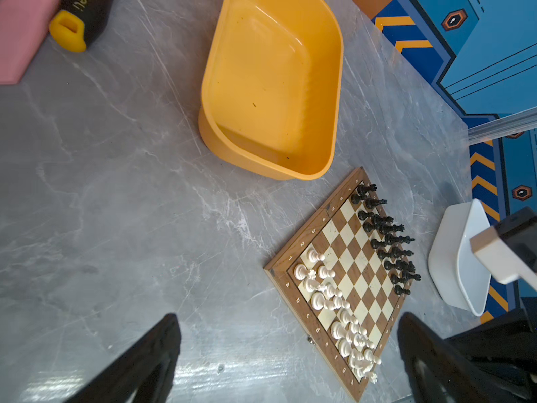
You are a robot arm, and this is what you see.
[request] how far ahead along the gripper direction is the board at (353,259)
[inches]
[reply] 8.4 inches
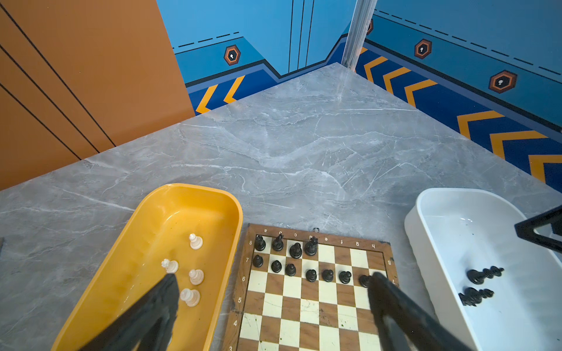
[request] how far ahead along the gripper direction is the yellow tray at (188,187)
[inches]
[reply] 8.7 inches
